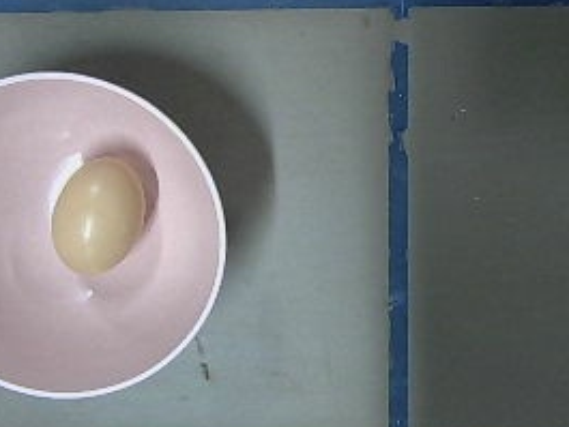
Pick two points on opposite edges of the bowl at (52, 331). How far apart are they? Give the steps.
Real span: about 15.1 cm
Edges: (57, 74), (57, 398)
Apparent span = 398 - 74 = 324 px
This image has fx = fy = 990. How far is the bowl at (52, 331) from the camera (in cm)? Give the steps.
Distance from the camera = focal length * real span / apparent span = 990 * 15.1 / 324 = 46.1 cm
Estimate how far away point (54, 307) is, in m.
0.502
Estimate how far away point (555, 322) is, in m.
0.518
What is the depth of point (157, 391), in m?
0.524
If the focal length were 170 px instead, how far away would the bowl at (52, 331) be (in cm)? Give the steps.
Distance from the camera = focal length * real span / apparent span = 170 * 15.1 / 324 = 7.9 cm
